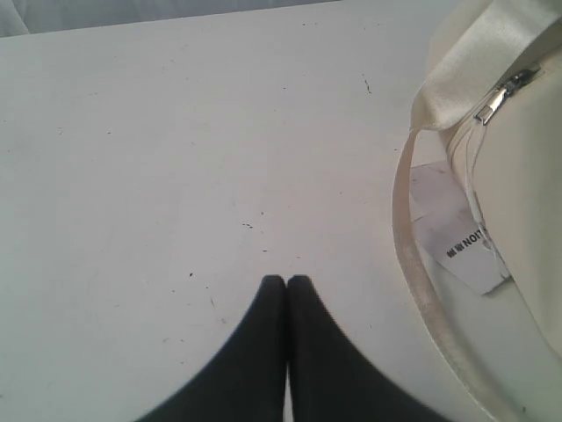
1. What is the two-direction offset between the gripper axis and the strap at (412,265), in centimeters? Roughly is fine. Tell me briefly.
Shift 8 centimeters right and 6 centimeters down.
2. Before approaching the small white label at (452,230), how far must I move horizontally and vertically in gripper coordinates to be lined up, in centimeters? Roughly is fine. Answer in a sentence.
It's 11 centimeters right and 5 centimeters down in the gripper's frame.
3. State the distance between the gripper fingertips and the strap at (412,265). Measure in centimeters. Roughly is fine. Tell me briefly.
17 centimeters, roughly.
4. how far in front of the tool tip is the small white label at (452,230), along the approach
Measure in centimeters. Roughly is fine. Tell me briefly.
16 centimeters.
